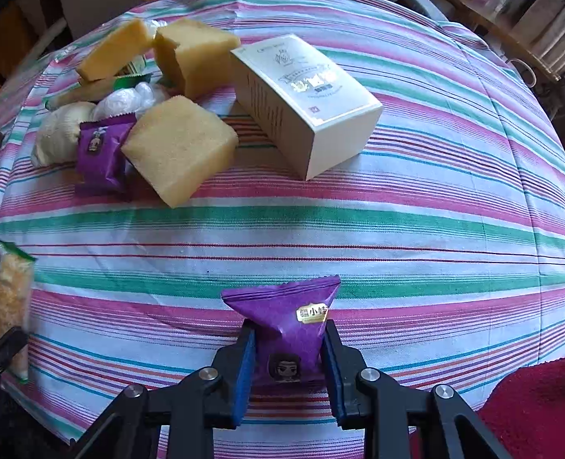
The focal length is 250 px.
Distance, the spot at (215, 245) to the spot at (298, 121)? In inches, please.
Approx. 3.4 inches.
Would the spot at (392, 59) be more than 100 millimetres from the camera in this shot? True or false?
True.
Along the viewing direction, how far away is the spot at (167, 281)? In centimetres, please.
Approx. 14.2 centimetres.
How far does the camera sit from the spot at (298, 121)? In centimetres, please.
Approx. 12.4 centimetres.
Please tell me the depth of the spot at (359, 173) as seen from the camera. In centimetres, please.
Approx. 16.6 centimetres.
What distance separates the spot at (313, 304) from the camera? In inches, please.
Approx. 4.1 inches.
